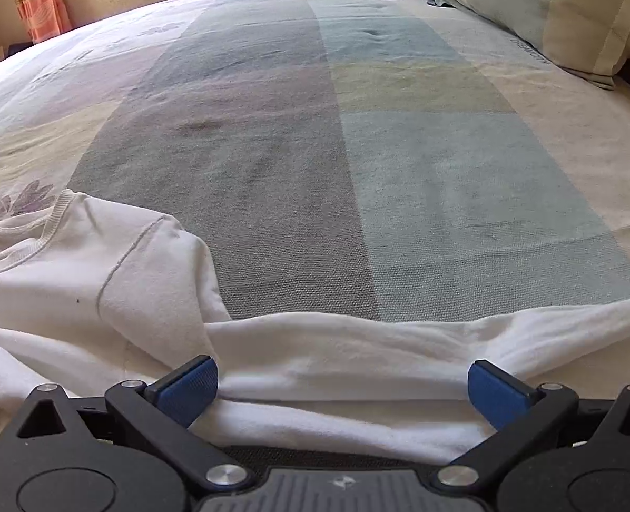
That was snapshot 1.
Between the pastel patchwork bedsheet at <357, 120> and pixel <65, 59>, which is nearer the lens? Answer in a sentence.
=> The pastel patchwork bedsheet at <357, 120> is closer.
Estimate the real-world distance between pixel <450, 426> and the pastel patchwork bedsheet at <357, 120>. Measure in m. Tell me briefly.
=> About 0.257 m, straight-line.
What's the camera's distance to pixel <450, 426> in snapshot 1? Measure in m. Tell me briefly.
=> About 0.117 m from the camera.
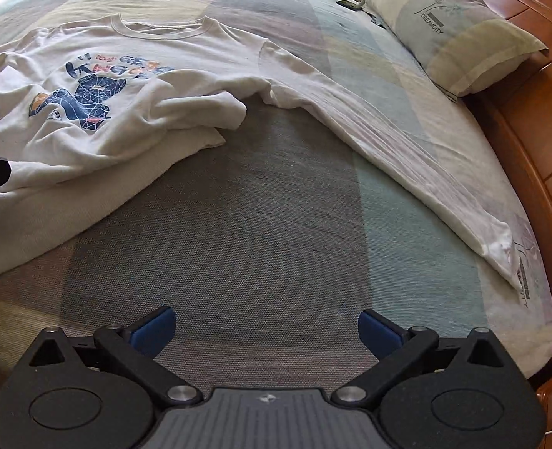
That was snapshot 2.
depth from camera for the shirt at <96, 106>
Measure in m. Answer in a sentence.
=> Its depth is about 0.234 m.
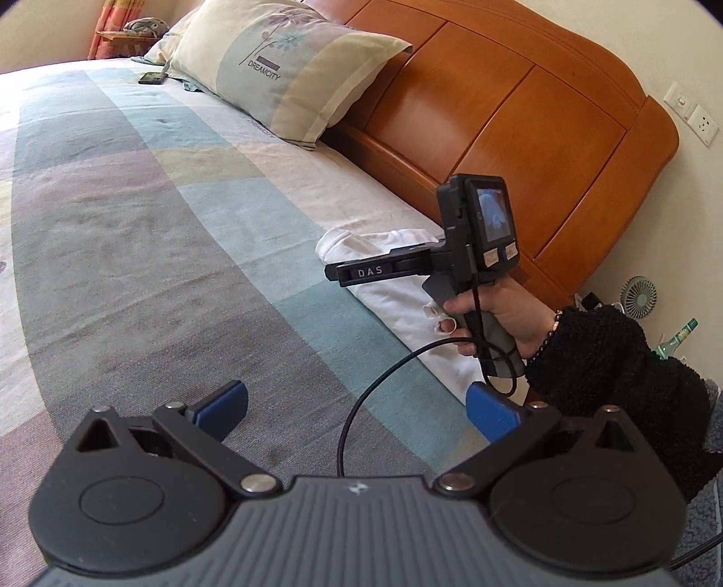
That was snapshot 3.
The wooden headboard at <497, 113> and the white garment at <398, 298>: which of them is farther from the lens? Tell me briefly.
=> the wooden headboard
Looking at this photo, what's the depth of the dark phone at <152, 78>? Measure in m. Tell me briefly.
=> 0.714 m or so.
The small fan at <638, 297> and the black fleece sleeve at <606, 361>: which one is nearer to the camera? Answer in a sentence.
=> The black fleece sleeve is closer.
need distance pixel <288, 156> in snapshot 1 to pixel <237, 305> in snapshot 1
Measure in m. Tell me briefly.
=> 0.132 m or so.
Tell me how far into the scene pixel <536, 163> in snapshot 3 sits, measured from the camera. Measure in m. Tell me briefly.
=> About 0.588 m from the camera.
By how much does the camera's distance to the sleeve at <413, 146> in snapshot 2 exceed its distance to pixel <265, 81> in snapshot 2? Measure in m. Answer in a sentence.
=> I'd say 0.092 m.
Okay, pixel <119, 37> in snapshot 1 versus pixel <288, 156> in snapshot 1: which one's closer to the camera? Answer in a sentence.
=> Pixel <288, 156> in snapshot 1 is the nearer one.
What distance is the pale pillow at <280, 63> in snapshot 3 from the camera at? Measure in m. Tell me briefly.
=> Roughly 0.595 m from the viewpoint.
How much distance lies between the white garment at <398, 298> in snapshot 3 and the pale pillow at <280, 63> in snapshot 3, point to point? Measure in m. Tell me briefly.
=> Around 0.607 m.
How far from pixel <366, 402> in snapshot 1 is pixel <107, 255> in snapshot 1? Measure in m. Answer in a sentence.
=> I'd say 0.145 m.
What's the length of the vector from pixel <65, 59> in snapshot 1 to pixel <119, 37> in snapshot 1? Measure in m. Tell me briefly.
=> Close to 0.130 m.
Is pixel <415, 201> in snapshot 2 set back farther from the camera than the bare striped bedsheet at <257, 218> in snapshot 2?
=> yes
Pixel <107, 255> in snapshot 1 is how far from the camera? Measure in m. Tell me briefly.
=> Maybe 0.181 m.
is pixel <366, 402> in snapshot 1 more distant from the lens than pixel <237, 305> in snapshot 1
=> no
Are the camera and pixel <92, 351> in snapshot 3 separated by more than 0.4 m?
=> no
